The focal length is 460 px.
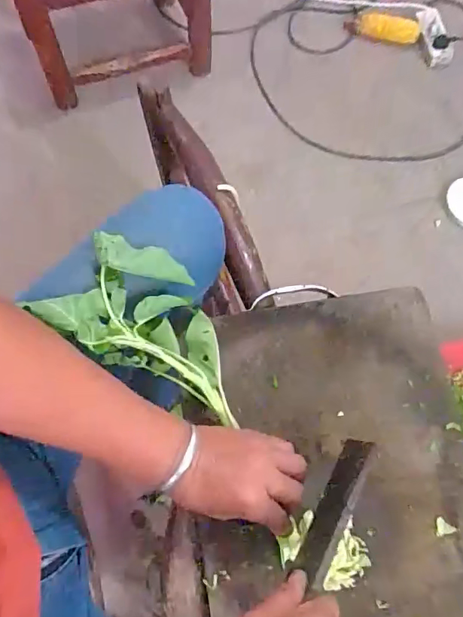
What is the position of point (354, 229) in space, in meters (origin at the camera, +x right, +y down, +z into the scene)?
(0.288, -0.182, 1.092)

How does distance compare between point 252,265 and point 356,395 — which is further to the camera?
point 252,265

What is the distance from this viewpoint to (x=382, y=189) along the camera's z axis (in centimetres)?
105.0

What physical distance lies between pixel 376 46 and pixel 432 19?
0.477 ft

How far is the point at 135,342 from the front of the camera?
1.377 feet

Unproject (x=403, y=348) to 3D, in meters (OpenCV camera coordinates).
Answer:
(0.182, 0.043, 0.486)

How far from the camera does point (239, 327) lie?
0.495m

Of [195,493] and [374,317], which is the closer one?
[195,493]

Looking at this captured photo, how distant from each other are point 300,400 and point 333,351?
0.216 ft

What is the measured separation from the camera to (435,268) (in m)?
1.078

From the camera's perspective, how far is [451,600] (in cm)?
40.3

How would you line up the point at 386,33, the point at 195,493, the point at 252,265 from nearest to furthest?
the point at 195,493 → the point at 252,265 → the point at 386,33

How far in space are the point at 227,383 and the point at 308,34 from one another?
1.125 meters

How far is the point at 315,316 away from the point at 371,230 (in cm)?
66.0

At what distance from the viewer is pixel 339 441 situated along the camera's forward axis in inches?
17.78

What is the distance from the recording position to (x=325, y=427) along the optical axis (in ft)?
1.505

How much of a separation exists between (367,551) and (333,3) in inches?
50.72

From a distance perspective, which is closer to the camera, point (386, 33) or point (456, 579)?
point (456, 579)

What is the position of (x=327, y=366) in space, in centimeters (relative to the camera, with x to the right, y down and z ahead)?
(10.1, 6.2, 48.4)

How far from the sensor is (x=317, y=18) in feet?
4.039

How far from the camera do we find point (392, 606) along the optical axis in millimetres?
399

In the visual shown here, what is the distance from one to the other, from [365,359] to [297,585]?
0.783 ft

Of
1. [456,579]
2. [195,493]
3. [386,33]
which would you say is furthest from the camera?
[386,33]
